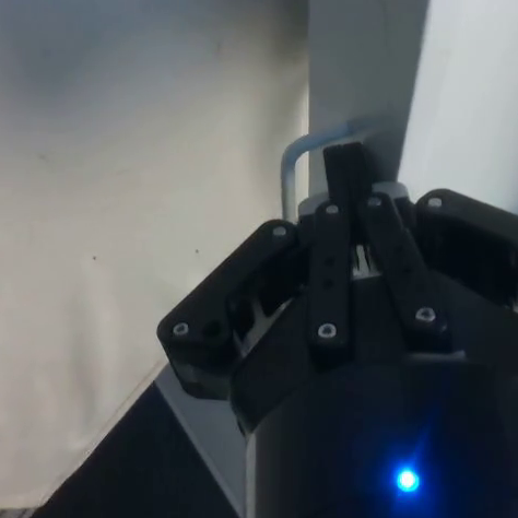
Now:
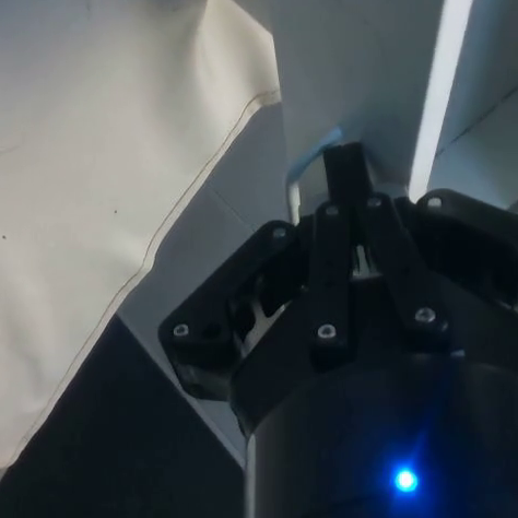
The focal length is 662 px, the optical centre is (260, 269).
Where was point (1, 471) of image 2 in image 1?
[30, 511]
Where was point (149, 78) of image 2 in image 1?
[255, 122]
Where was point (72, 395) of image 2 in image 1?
[97, 450]
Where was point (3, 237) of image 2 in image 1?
[93, 258]
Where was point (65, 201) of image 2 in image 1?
[155, 231]
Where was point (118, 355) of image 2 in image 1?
[147, 416]
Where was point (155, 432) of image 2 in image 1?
[176, 501]
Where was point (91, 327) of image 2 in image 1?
[148, 367]
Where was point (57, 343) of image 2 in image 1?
[114, 379]
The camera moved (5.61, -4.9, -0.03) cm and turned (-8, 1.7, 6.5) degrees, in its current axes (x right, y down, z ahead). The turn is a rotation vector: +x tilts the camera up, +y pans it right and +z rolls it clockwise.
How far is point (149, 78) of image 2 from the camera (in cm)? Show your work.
Same point in image 1: (255, 122)
Lens distortion: small
With the camera's turn undone = (255, 122) rotated by (8, -1.7, -6.5) degrees = (212, 24)
Disparity in x = 212 - 149 = 63 px
Pixels from centre = 212 - 260 = -48 px
Depth = (focal length × move right - pixels from centre × move ahead) / disparity = (662 × 5.61 - (-48) × (-0.03)) / 63 = (3713.82 - 1.44) / 63 = 3712.38 / 63 = 58.9 cm
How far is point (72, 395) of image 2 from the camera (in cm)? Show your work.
Same point in image 1: (97, 450)
Lens distortion: small
With the camera's turn undone = (97, 450) rotated by (8, -1.7, -6.5) degrees = (97, 373)
Disparity in x = 97 - 72 = 25 px
Pixels from centre = 97 - 260 = -163 px
Depth = (focal length × move right - pixels from centre × move ahead) / disparity = (662 × 5.61 - (-163) × (-0.03)) / 25 = (3713.82 - 4.89) / 25 = 3708.93 / 25 = 148.4 cm
